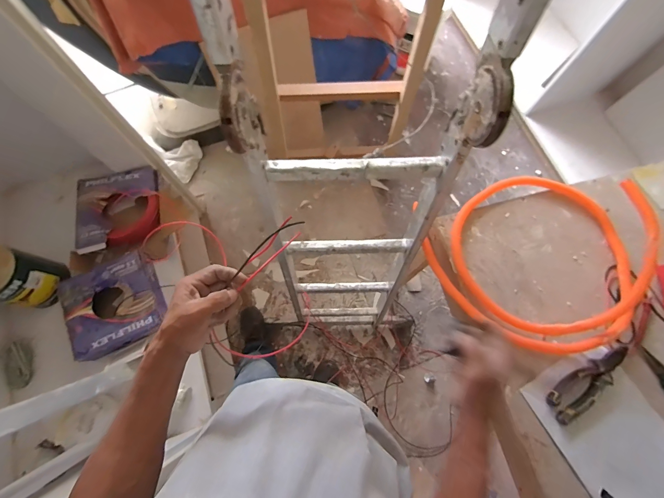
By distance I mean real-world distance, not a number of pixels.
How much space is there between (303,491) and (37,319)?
1182 millimetres

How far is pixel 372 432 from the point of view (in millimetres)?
532

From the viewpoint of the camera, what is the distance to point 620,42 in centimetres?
159.4

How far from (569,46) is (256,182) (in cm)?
160.3

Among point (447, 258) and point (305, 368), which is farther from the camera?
point (305, 368)

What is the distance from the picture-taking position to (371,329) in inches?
54.13

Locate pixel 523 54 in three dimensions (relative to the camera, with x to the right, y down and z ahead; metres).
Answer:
(0.969, -0.985, 1.546)

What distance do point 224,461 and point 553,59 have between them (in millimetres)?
1991

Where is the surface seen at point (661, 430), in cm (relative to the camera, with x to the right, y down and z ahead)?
(62.2, 34.3, 57.9)

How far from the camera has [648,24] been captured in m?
1.477

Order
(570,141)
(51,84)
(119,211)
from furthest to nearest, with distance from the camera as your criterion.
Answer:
(570,141), (119,211), (51,84)

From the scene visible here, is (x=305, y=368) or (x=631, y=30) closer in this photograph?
(x=305, y=368)

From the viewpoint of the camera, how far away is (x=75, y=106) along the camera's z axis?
897 millimetres

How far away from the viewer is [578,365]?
614 millimetres

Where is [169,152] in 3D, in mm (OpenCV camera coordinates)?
(-863, -511, 1625)

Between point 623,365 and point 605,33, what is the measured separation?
1996mm

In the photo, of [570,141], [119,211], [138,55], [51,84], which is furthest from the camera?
[570,141]

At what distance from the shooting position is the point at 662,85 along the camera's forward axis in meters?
1.369

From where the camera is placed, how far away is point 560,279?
68.0 centimetres

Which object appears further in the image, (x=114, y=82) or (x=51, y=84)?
(x=114, y=82)

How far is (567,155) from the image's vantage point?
1656mm

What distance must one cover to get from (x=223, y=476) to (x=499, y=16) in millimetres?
568

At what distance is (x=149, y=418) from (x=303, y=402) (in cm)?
22.2
